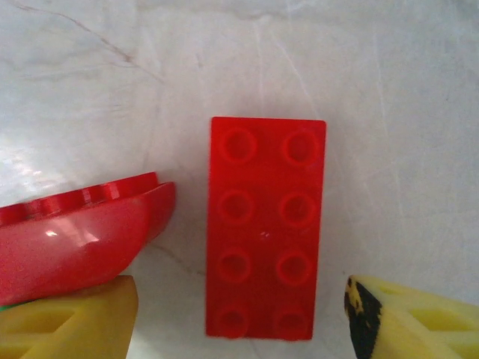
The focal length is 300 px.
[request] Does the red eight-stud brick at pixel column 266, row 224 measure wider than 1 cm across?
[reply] yes
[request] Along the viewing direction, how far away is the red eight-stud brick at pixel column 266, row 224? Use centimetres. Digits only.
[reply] 8.0
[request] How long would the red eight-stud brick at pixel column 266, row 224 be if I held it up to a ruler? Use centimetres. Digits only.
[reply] 6.1
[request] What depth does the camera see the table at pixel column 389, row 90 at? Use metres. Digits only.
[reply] 0.096
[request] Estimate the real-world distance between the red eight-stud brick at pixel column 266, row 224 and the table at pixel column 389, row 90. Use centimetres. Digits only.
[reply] 6.1
